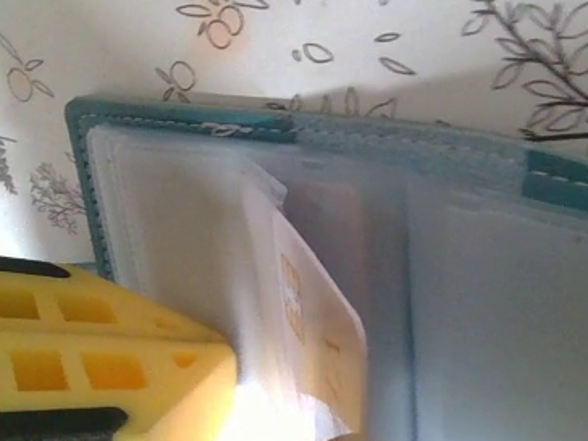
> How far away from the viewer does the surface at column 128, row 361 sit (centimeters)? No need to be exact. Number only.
11
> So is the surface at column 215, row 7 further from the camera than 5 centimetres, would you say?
yep
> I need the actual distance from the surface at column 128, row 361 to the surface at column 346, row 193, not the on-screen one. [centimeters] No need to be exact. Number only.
5
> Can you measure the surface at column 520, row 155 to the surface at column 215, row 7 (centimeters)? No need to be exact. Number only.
6
